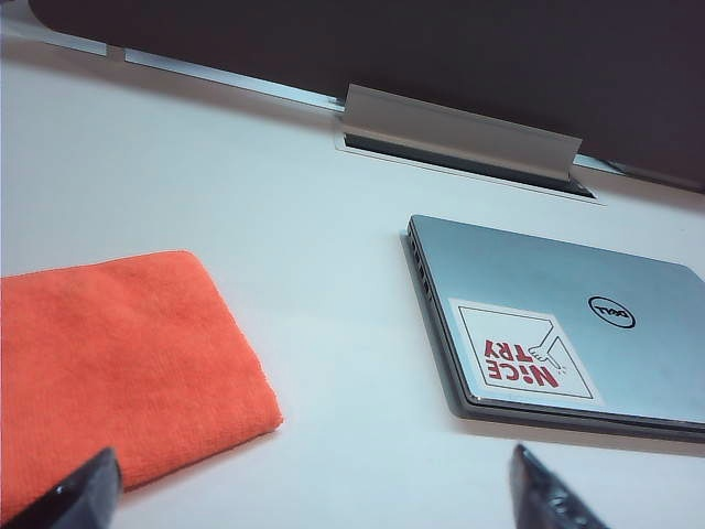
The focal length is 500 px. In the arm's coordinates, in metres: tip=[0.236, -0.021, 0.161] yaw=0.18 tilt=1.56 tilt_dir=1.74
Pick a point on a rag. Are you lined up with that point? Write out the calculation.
Rag: pixel (115, 364)
Going straight down, the gripper lands: below the picture
Error right in the picture ~ -0.096 m
Error up in the picture ~ 0.138 m
Picture right, in the arm's axes = (cos(yaw), sin(yaw)) = (cos(0.18), sin(0.18)) = (0.984, 0.179)
Picture up, in the arm's axes = (-sin(yaw), cos(yaw)) = (-0.179, 0.984)
Move = error right * picture right + error up * picture up = -0.096 * (0.984, 0.179) + 0.138 * (-0.179, 0.984) = (-0.119, 0.119) m
Target = tip + move = (0.236, -0.021) + (-0.119, 0.119) = (0.117, 0.098) m
Length of the move = sqrt((-0.119)**2 + 0.119**2) = 0.168 m
Lined up (within 0.02 m)? 0.168 >= 0.02, so no
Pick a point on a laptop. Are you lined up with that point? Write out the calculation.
Laptop: pixel (573, 332)
Going straight down, the gripper lands: below the picture
Error right in the picture ~ 0.202 m
Error up in the picture ~ 0.248 m
Picture right, in the arm's axes = (cos(yaw), sin(yaw)) = (cos(0.18), sin(0.18)) = (0.984, 0.179)
Picture up, in the arm's axes = (-sin(yaw), cos(yaw)) = (-0.179, 0.984)
Move = error right * picture right + error up * picture up = 0.202 * (0.984, 0.179) + 0.248 * (-0.179, 0.984) = (0.154, 0.280) m
Target = tip + move = (0.236, -0.021) + (0.154, 0.280) = (0.390, 0.259) m
Length of the move = sqrt(0.154**2 + 0.280**2) = 0.320 m
Lined up (within 0.02 m)? 0.320 >= 0.02, so no
